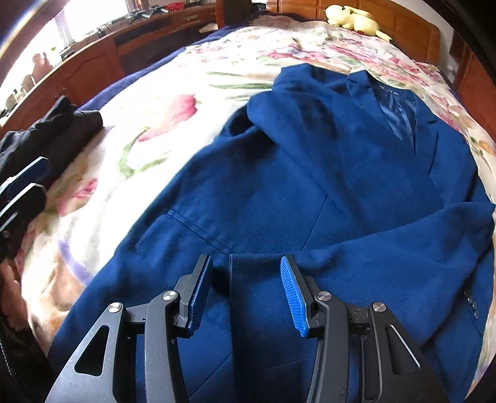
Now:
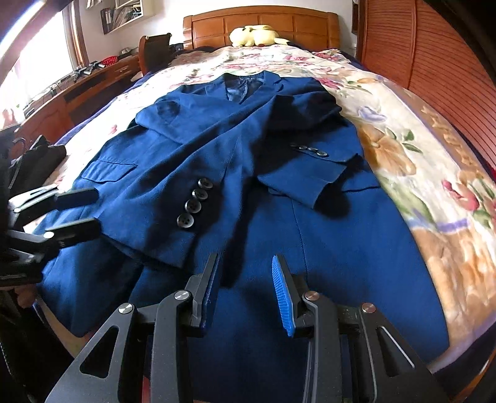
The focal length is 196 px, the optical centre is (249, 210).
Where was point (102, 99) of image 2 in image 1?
[163, 47]
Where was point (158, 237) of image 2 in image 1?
out of view
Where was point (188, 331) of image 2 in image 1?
on the gripper
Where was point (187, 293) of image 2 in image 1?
on the gripper
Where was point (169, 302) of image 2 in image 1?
on the gripper
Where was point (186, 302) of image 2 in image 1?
on the gripper
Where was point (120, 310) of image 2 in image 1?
on the gripper
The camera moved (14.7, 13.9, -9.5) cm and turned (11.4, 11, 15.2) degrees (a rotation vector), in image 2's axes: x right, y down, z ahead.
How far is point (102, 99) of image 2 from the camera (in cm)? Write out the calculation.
Same point in image 1: (163, 47)
Lens distortion: too large to triangulate
Estimated depth ≈ 92.0 cm
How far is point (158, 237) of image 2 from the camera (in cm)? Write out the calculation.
Same point in image 1: out of view, so can't triangulate
Estimated depth ≈ 12.1 cm
